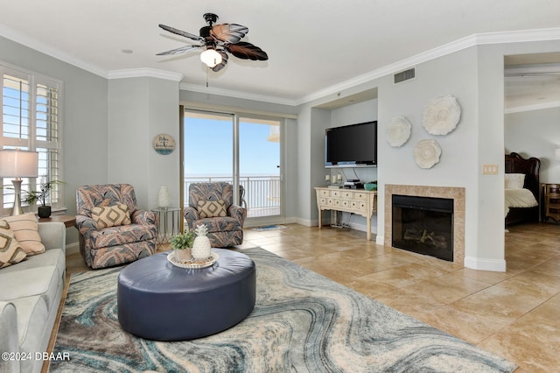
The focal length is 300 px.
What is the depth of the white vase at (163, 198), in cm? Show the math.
Edges: (163, 186), (163, 208)
Physical size ≈ 34.3 cm
Size in the image = 208 − 186 = 22 px
Depth = focal length × physical size / size in the image = 300 × 34.3 / 22 = 467.7 cm
